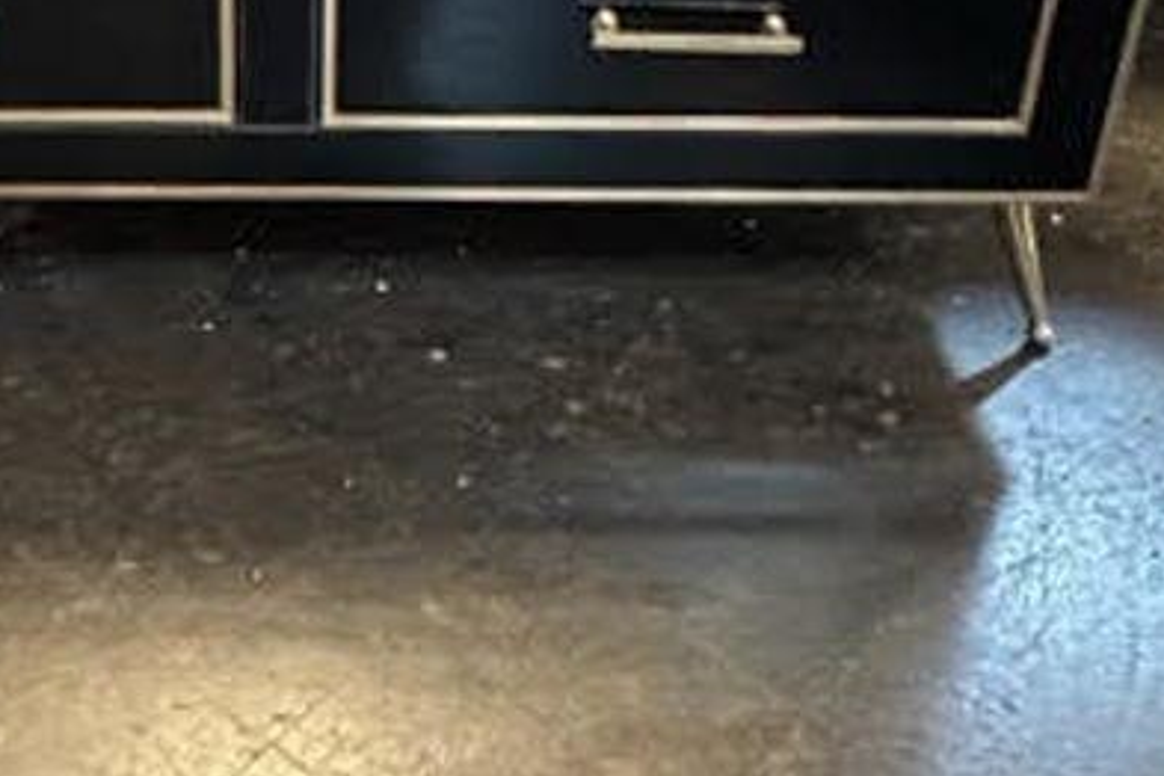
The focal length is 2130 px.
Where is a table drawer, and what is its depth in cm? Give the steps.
Position in the image: (694, 22)
Edge pixels: (330, 22), (1049, 22)
Span in the image = 1049 - 330 = 719 px
Physical span ≈ 47.1 cm
Distance from the camera = focal length · physical span / span in the image = 2130 · 47.1 / 719 = 139.5 cm
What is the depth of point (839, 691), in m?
1.21
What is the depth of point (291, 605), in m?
1.26
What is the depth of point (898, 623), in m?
1.25
